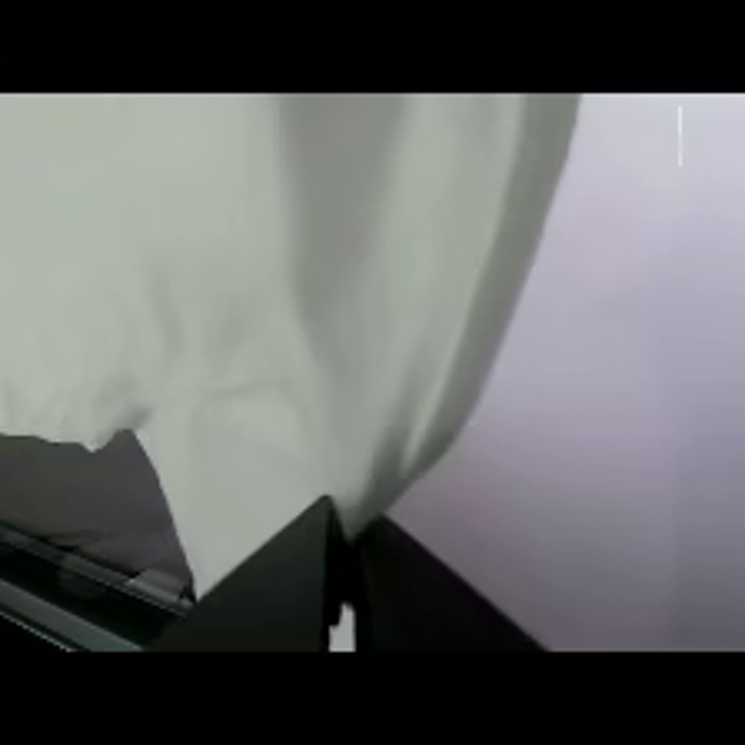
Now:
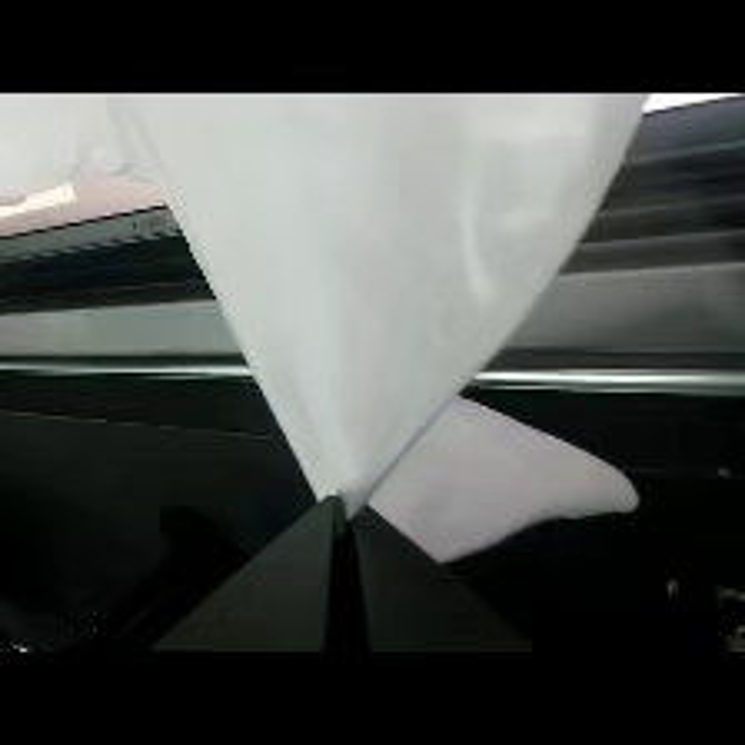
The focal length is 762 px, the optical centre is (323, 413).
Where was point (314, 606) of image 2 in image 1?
on the gripper
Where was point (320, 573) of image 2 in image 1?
on the gripper
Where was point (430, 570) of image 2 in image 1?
on the gripper
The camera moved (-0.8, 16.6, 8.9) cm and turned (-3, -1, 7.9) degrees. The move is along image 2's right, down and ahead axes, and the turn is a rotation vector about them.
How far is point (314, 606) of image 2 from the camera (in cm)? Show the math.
In image 1: it moves with the camera, so can't triangulate
Depth ≈ 11.6 cm
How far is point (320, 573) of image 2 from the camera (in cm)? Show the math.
In image 1: it moves with the camera, so can't triangulate
Depth ≈ 12.4 cm
